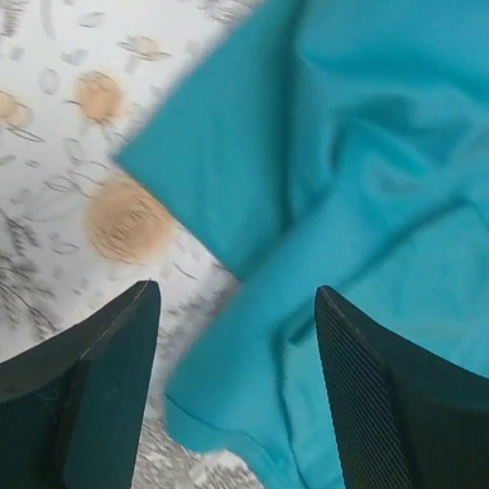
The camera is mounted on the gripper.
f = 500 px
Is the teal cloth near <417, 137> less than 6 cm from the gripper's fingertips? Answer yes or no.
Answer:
no
